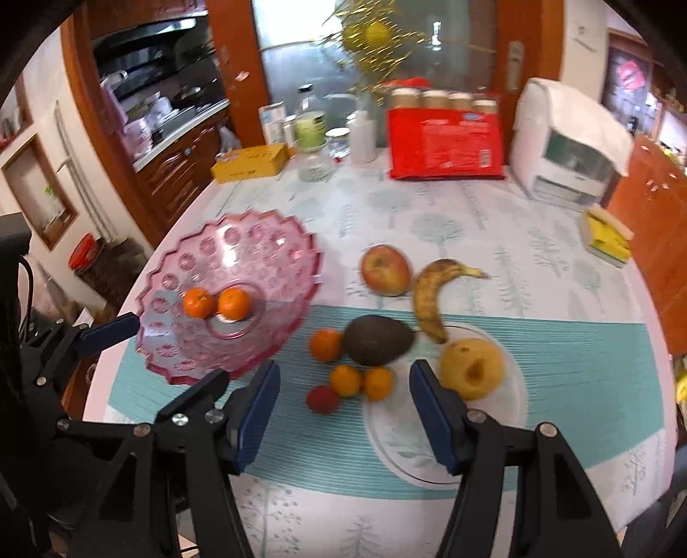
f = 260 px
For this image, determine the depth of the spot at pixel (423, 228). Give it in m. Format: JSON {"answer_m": 0.426}
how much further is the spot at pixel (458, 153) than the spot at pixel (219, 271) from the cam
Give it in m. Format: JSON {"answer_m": 0.076}
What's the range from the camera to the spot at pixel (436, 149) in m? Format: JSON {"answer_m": 0.455}
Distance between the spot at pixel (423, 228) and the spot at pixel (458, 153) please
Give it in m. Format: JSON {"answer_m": 0.218}
